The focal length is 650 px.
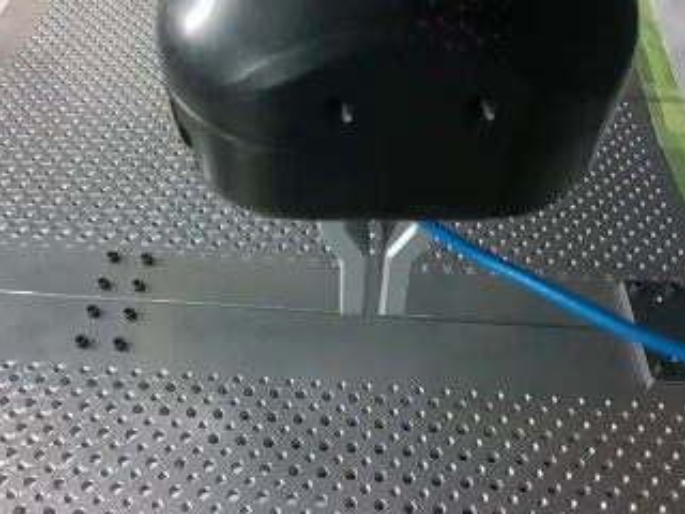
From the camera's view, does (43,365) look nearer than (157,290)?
Yes

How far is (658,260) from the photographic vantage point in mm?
594

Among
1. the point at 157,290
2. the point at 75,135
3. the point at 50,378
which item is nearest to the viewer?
the point at 50,378

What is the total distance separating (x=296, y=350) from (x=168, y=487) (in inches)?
5.53

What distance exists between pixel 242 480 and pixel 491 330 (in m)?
0.232

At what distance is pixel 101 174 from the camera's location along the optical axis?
64.4cm

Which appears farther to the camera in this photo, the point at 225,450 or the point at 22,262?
the point at 22,262

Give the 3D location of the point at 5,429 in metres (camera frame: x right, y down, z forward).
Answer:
(-0.244, 0.125, 0.462)

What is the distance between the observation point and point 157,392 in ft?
1.593

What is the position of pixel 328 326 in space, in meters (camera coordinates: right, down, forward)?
(-0.011, 0.057, 0.532)

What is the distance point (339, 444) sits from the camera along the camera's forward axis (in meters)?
0.465

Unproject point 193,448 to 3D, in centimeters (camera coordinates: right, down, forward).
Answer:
(-10.6, 13.7, 45.8)

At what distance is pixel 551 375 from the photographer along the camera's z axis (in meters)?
0.509

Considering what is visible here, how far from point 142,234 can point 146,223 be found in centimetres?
1.4

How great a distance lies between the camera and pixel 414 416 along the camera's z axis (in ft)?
1.582

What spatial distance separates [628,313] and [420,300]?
172 millimetres

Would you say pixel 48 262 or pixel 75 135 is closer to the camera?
pixel 48 262

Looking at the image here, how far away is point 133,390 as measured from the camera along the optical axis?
19.12 inches

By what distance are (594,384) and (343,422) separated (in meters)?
0.196

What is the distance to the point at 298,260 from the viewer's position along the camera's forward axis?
1.899ft

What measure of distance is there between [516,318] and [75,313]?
365 mm

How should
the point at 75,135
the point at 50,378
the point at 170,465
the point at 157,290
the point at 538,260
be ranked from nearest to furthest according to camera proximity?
the point at 170,465 → the point at 50,378 → the point at 157,290 → the point at 538,260 → the point at 75,135

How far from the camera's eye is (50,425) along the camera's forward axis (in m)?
0.466
